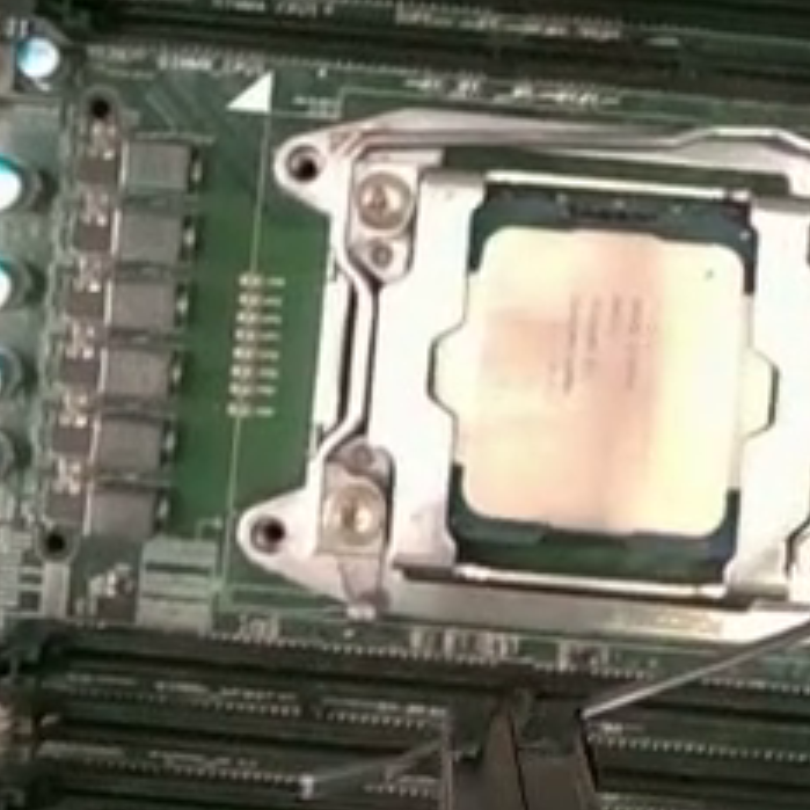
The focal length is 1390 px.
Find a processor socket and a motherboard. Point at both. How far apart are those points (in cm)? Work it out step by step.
Processor socket: at (599, 338), depth ≈ 20.1 cm
Motherboard: at (345, 252), depth ≈ 20.5 cm
Offset across the image ≈ 3.9 cm
Depth offset = 20.5 - 20.1 = 0.4 cm
Distance = √(offset across the image² + depth offset²) = √(3.9² + 0.4²) = 3.9 cm
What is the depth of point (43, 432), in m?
0.208
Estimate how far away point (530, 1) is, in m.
0.209
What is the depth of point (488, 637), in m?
0.206
